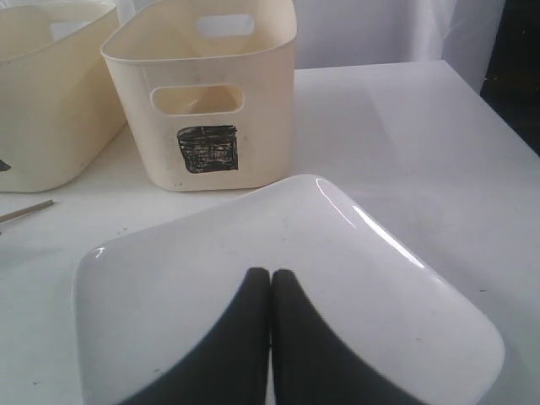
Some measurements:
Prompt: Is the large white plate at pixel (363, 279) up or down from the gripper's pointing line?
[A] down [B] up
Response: [A] down

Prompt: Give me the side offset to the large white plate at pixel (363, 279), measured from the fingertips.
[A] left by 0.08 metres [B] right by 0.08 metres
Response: [B] right by 0.08 metres

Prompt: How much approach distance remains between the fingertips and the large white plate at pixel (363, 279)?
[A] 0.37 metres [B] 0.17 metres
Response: [B] 0.17 metres

